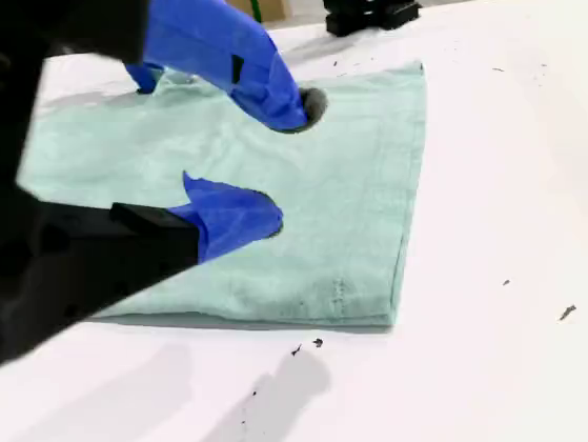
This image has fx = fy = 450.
Estimate how far from the lens the spot at [319, 67] is. Measure in centimeters.
=> 39.6
Find the real distance, not the image one, between the spot at [211, 149] and the spot at [144, 100]. Measure in centimeters.
=> 14.7
What's the distance from my viewpoint to the spot at [417, 69] (centimeters)?
=> 33.2
The spot at [144, 100]: less than 26 centimeters from camera? Answer yes or no.
=> no
In this picture, how far from the camera is the spot at [561, 252] (centimeters)?
=> 15.2
Depth estimate for the spot at [327, 226], please. Measure in centimeters.
=> 18.3
